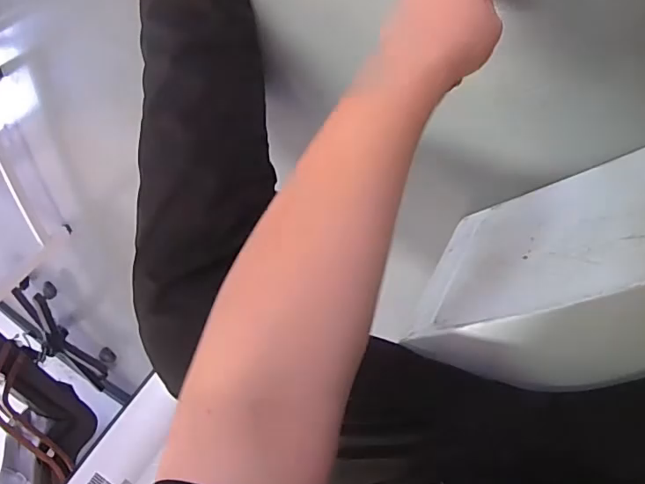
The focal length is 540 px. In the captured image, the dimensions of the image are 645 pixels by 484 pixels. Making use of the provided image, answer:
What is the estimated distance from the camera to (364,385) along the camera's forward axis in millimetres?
523

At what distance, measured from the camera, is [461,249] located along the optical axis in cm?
59.7

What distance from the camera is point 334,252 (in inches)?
11.96

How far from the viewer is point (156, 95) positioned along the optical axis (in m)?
0.578

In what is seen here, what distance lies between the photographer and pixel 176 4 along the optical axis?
55.2 centimetres

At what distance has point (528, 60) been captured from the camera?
18.57 inches

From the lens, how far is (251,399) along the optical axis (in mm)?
280
